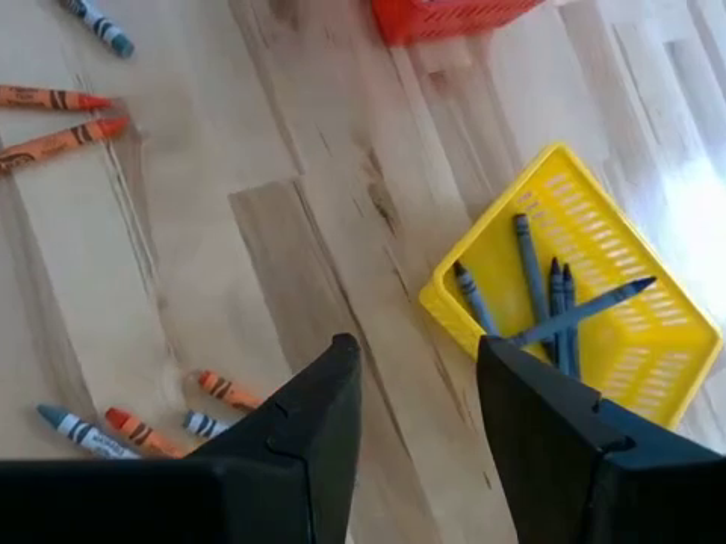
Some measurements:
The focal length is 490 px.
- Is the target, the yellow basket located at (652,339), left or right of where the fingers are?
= right
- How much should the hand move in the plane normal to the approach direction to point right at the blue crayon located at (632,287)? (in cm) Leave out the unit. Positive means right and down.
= (+13.0, +4.8)
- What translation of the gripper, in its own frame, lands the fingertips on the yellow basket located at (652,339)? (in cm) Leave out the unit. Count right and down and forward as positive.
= (+15.7, +8.9, +17.3)
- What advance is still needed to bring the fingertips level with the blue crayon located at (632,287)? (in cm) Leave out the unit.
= 15.9
